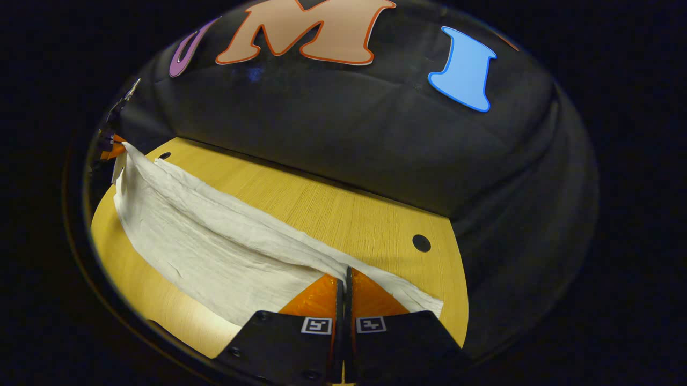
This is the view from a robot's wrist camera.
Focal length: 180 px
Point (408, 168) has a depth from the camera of 14.9 in.
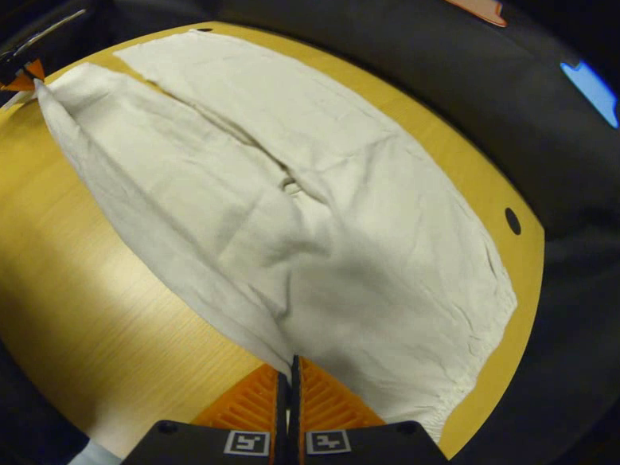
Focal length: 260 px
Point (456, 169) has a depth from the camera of 13.1 in.
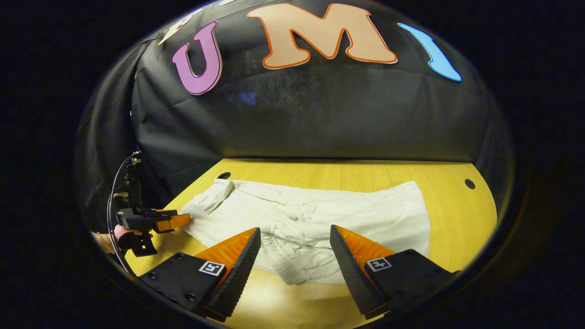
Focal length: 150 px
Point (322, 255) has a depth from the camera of 7.3 in.
